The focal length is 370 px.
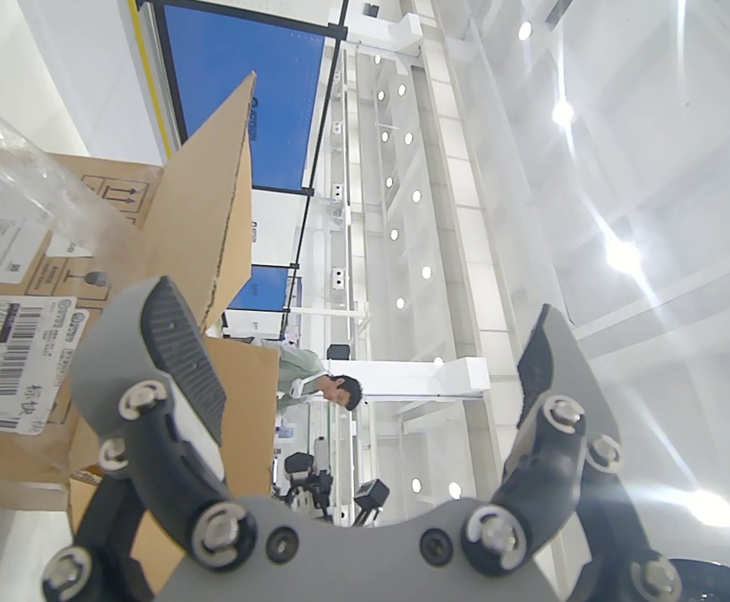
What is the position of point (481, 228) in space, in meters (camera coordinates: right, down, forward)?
(2.013, -1.267, 6.305)

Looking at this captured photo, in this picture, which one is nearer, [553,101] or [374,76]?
[553,101]

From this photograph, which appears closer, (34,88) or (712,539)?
(34,88)

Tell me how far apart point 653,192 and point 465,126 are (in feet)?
12.743

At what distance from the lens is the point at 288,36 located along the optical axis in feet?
6.837

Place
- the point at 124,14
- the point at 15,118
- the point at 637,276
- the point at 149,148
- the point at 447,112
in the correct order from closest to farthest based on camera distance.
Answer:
1. the point at 15,118
2. the point at 124,14
3. the point at 149,148
4. the point at 637,276
5. the point at 447,112

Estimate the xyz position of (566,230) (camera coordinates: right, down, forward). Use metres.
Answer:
(2.782, -0.977, 5.002)

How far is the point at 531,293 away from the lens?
5584mm

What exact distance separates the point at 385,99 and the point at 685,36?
20.408ft

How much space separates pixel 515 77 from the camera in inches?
229.81

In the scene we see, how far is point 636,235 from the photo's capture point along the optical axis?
4110mm

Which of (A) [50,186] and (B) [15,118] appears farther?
(B) [15,118]

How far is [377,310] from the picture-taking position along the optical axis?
799.7cm

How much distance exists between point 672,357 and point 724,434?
2.713ft

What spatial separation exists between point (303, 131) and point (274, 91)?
368 millimetres

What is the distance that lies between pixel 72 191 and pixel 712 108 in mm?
4973

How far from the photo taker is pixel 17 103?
0.314 metres

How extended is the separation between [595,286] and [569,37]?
11.633 ft

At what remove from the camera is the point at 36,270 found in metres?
0.222

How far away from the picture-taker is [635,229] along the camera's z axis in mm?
4107

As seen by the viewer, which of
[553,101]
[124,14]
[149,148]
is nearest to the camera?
[124,14]

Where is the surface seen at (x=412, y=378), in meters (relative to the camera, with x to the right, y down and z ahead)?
(0.740, 1.195, 5.703)

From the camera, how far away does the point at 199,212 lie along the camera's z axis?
0.215 m
